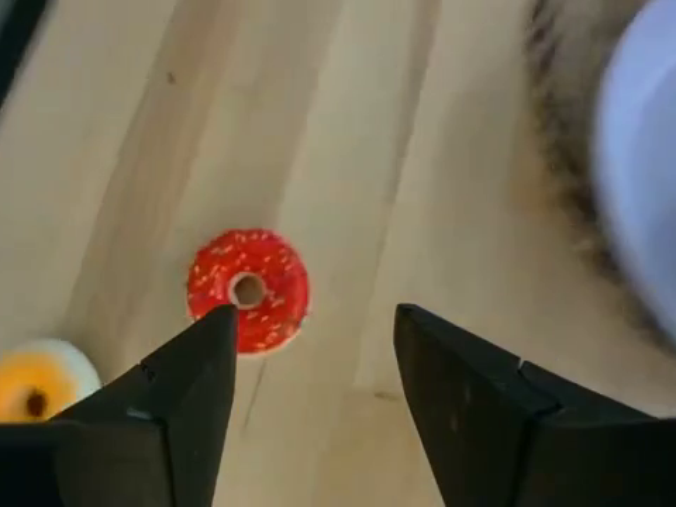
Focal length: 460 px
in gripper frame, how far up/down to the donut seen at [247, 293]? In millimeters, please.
down: 21 mm

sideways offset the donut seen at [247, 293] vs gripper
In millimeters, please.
left: 24 mm

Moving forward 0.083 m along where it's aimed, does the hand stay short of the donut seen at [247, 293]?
no

